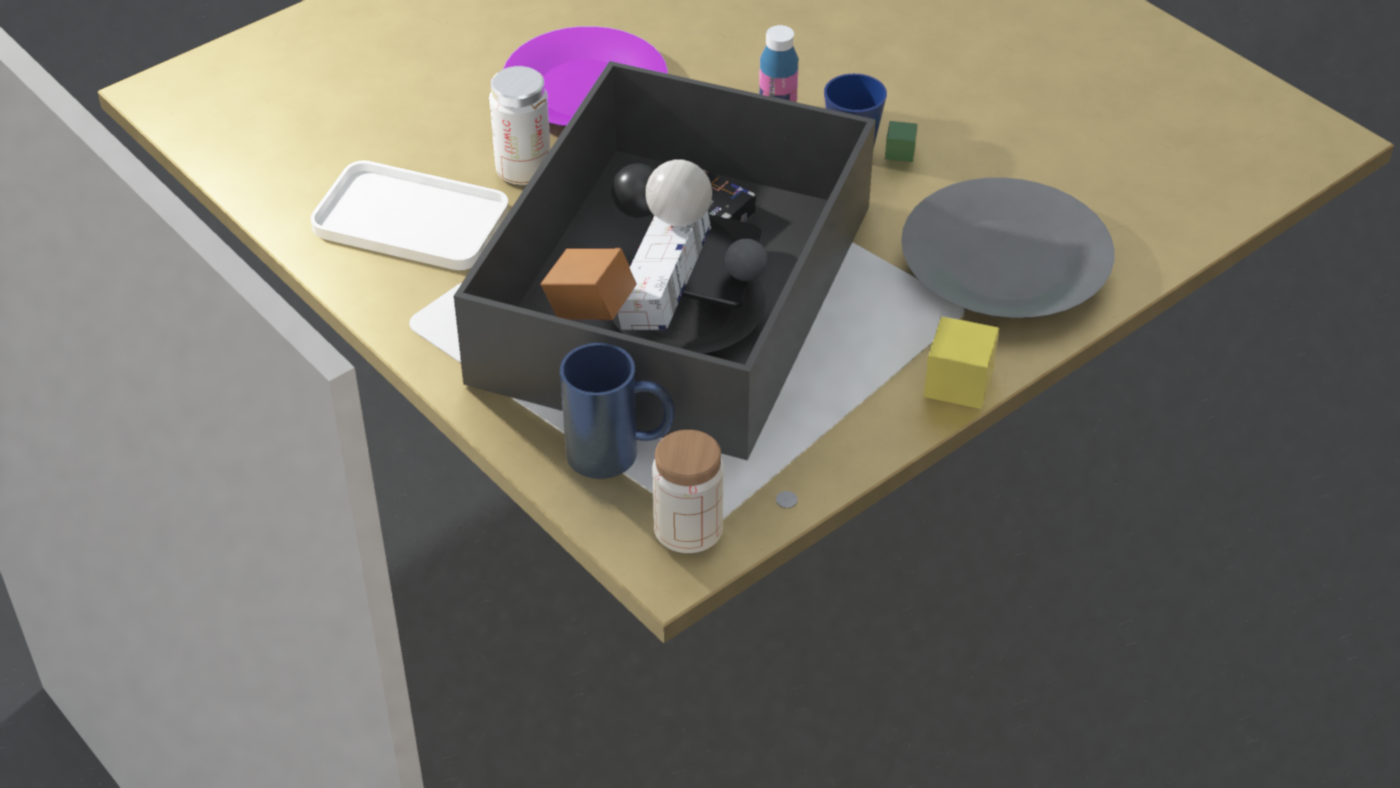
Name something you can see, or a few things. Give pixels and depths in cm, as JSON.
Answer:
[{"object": "plate", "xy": [1008, 247], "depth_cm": 223.2}, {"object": "jar", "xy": [519, 123], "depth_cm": 224.4}]

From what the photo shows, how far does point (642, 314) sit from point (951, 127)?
1.748 ft

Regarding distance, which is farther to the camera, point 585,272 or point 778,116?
point 778,116

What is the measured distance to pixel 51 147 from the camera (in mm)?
1641

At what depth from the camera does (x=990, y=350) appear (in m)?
2.043

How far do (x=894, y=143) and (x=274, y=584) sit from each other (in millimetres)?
928

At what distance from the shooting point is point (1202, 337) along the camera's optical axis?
3453 mm

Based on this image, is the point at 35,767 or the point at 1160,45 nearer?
the point at 1160,45

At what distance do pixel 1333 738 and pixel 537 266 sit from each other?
54.90 inches

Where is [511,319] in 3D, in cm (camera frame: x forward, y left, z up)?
(199.7, 17.9, 7.1)

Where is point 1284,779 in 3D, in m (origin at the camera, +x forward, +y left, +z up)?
(2.843, -0.792, -0.522)

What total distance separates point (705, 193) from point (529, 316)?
239mm

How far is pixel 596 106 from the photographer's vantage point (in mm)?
2243

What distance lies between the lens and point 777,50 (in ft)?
7.609

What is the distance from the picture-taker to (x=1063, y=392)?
336.4 cm

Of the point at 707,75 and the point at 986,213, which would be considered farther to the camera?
the point at 707,75

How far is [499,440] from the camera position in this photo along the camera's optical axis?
2039 millimetres

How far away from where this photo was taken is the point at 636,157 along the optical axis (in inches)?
92.00
